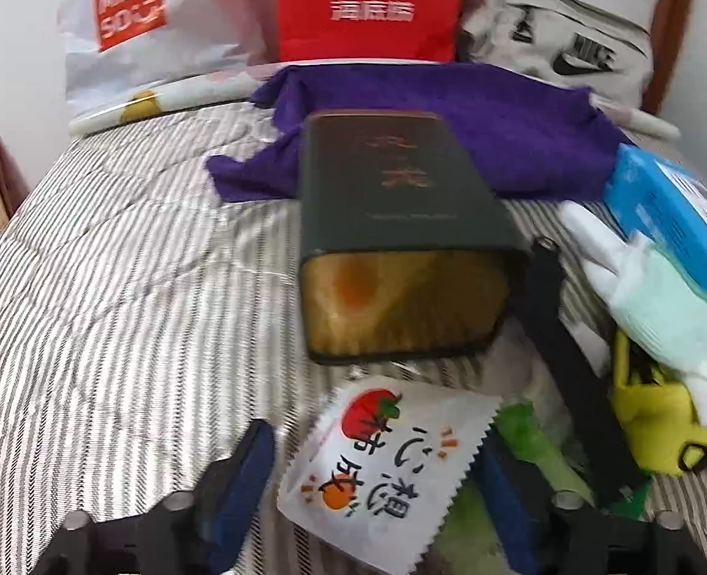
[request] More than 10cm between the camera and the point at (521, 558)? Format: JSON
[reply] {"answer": false}
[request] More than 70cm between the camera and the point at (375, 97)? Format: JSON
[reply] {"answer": false}
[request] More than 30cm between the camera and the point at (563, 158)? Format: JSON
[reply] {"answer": false}
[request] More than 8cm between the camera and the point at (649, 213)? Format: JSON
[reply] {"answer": true}
